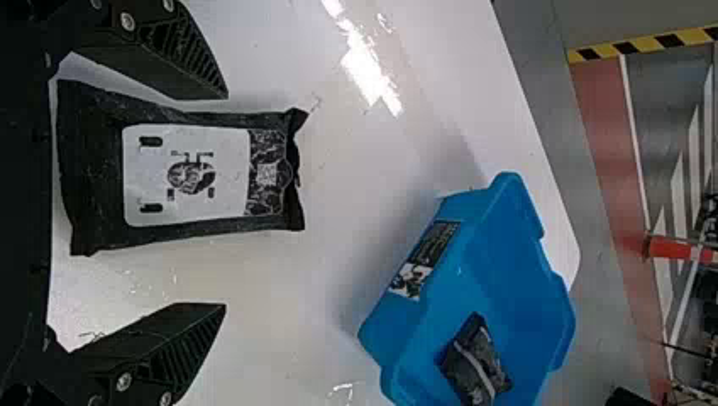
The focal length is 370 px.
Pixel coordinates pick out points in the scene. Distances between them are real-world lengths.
distance from pixel (222, 276) to pixel (490, 127) is roughly 352 mm
distance from pixel (635, 337) to pixel (573, 327) is roughly 5270 mm
distance from pixel (552, 27) to pixel (331, 352) is roughly 2420 mm
Of pixel (490, 127) and pixel (331, 352), the more distant from the viewpoint is pixel (490, 127).
Of pixel (552, 27) and pixel (635, 337), the one with the larger depth is pixel (635, 337).
